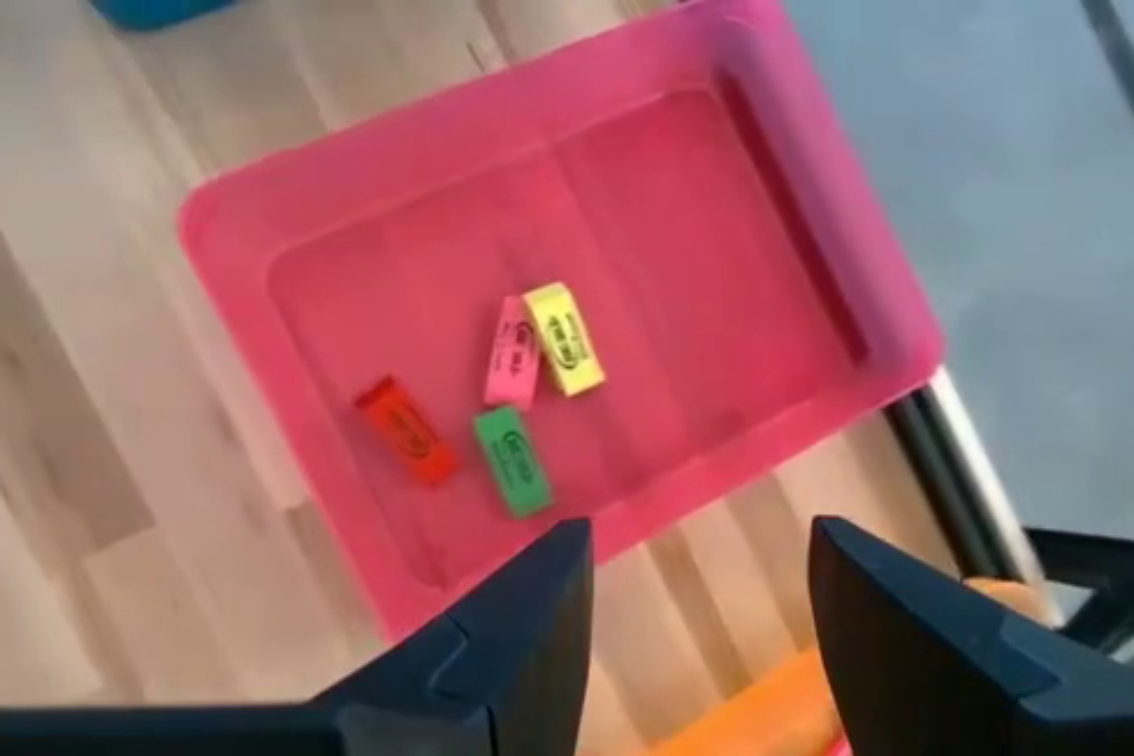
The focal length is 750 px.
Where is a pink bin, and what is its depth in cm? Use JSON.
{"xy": [815, 189], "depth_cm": 34.9}
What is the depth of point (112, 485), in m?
0.303
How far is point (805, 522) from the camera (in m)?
0.373
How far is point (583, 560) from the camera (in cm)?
9.0
